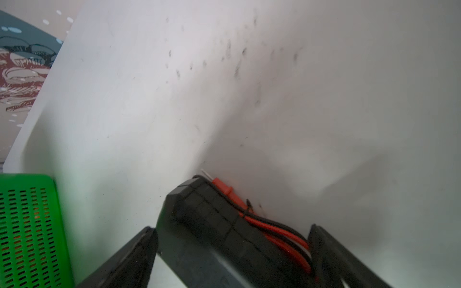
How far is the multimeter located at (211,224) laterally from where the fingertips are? Left: 0.013 metres.
